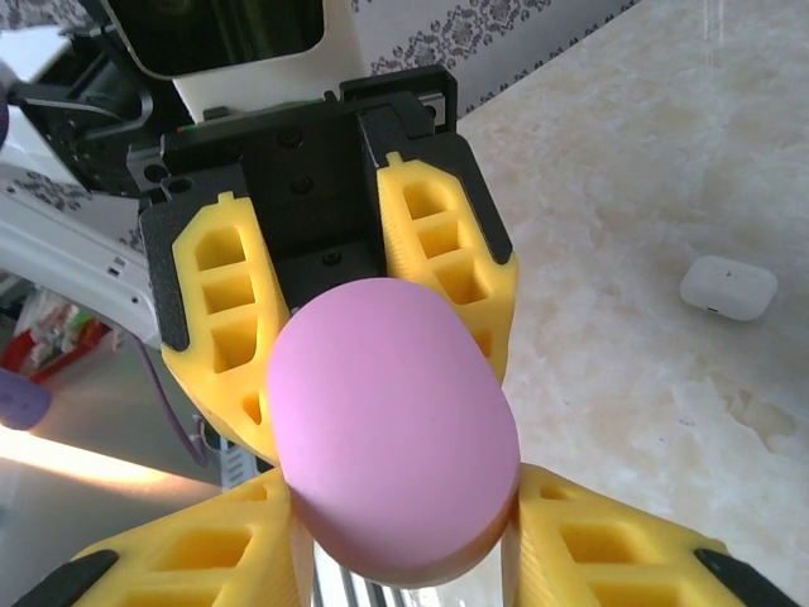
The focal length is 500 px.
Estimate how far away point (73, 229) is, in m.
0.370
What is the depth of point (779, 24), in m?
0.520
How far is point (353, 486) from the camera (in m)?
0.079
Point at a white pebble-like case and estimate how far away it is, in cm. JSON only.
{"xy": [727, 287], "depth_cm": 36.7}
